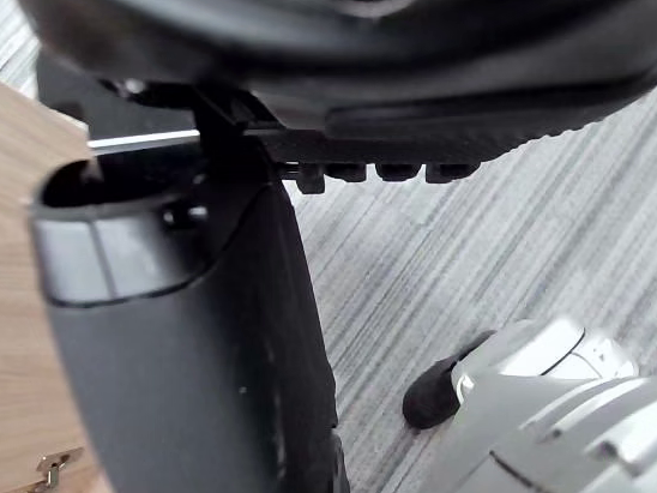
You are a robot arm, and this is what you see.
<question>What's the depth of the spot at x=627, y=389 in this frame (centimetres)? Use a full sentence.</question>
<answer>In camera coordinates, the spot at x=627, y=389 has a depth of 15.5 centimeters.</answer>
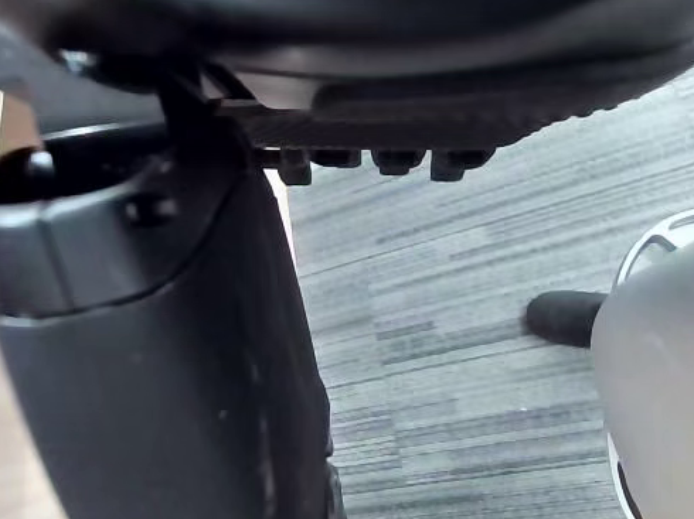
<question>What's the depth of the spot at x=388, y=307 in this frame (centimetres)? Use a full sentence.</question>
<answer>In camera coordinates, the spot at x=388, y=307 has a depth of 65.1 centimeters.</answer>
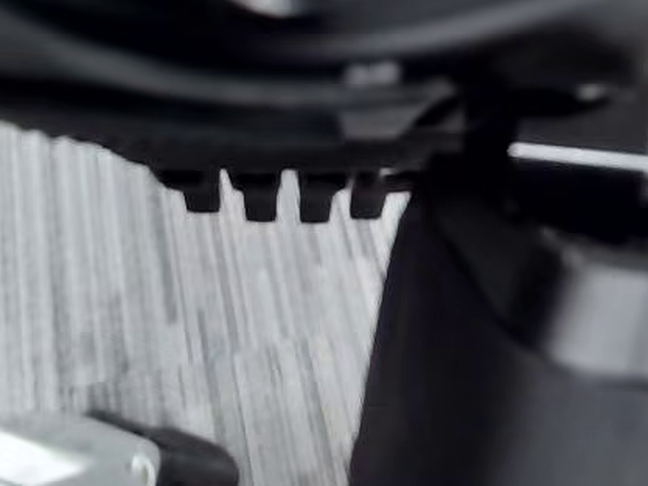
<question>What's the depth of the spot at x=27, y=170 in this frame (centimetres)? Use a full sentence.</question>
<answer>In camera coordinates, the spot at x=27, y=170 has a depth of 53.1 centimeters.</answer>
